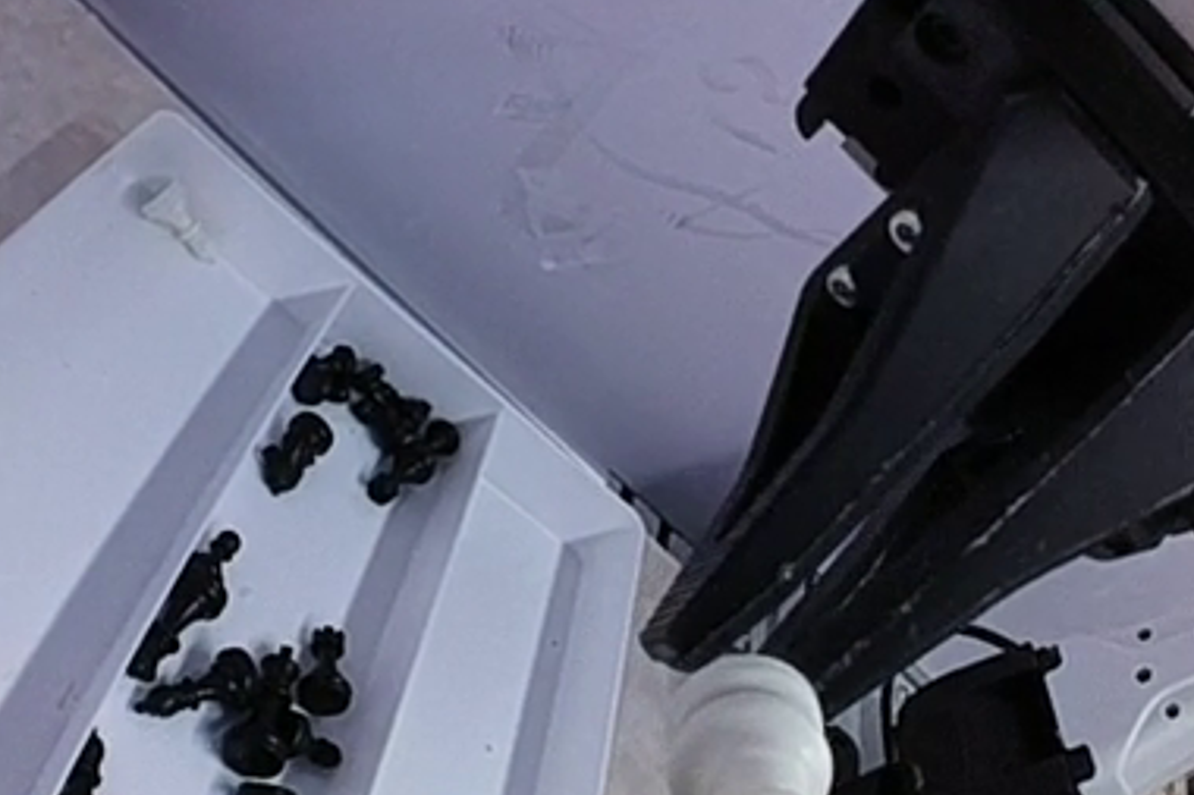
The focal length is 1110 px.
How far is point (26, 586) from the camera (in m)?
0.286
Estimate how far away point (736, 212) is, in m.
0.541
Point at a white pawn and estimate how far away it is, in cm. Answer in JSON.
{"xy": [749, 746], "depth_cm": 9.9}
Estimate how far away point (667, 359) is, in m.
0.589
